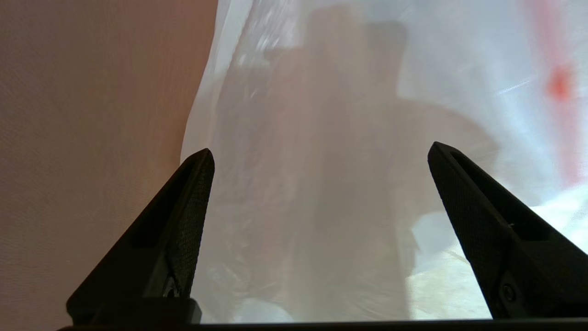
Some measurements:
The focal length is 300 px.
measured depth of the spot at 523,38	26.4 centimeters
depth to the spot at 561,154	27.2 centimeters
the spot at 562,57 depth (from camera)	25.9 centimeters
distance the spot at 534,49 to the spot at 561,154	9.7 centimeters
